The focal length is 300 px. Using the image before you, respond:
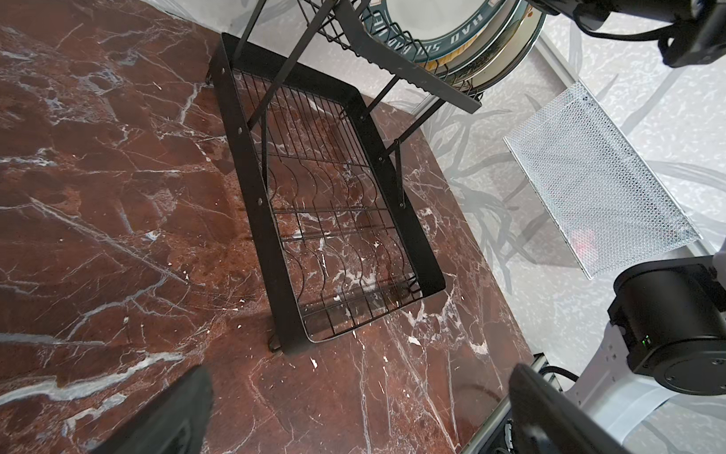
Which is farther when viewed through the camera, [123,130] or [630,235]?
[630,235]

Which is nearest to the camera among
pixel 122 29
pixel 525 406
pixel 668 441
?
pixel 525 406

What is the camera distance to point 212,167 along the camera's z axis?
383 millimetres

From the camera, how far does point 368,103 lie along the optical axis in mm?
763

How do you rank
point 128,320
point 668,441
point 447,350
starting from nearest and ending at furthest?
point 128,320
point 447,350
point 668,441

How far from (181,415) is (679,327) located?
0.37 metres

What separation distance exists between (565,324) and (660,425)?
22.3 centimetres

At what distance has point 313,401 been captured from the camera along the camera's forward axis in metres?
0.34

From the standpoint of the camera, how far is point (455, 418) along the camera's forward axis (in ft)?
1.55

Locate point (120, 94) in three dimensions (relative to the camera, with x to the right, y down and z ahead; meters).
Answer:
(-0.287, -0.147, 0.342)

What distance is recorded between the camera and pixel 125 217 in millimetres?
294

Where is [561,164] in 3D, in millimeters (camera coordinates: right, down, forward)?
(474, -141, 708)

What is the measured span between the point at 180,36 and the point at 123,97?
0.532 feet

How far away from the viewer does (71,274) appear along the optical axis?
0.819ft

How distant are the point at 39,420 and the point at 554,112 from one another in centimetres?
90.7

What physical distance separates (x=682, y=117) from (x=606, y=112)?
122mm

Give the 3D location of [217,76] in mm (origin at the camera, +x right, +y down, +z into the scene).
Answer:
(-202, -196, 402)

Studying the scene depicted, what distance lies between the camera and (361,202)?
558 mm

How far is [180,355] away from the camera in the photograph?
0.28 meters

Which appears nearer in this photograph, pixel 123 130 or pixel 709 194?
pixel 123 130

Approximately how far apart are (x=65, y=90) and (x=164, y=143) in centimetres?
9.9

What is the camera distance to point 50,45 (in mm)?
314

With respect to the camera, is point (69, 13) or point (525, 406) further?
point (69, 13)
